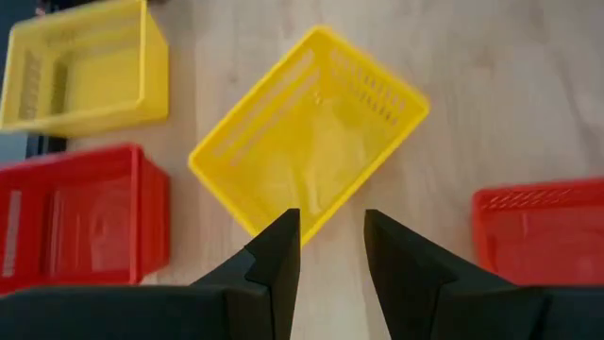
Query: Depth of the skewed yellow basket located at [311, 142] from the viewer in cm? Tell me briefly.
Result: It's 27.6 cm away.
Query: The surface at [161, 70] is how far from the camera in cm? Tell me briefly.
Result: I'd say 29.4 cm.
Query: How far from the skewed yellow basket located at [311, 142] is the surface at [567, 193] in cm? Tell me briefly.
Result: Best guess: 18.8 cm.
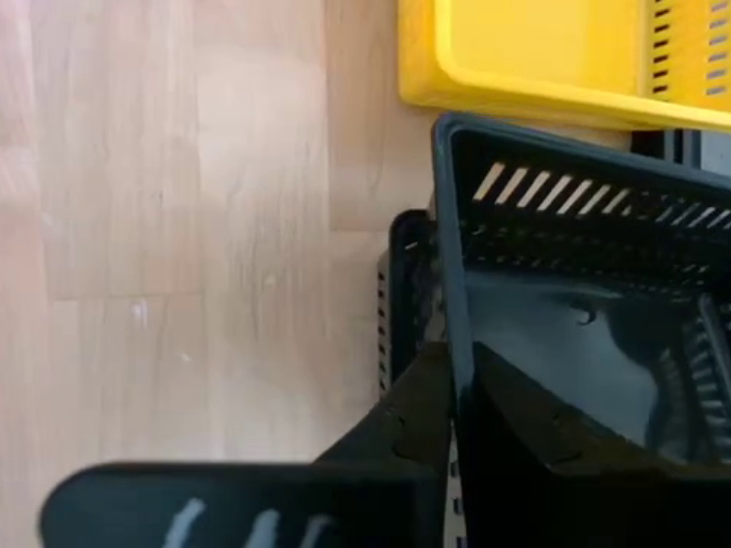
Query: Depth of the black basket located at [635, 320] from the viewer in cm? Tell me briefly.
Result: It's 17.1 cm away.
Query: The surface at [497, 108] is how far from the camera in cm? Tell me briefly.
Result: I'd say 18.4 cm.
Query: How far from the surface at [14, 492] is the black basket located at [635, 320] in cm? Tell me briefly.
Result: Best guess: 21.7 cm.
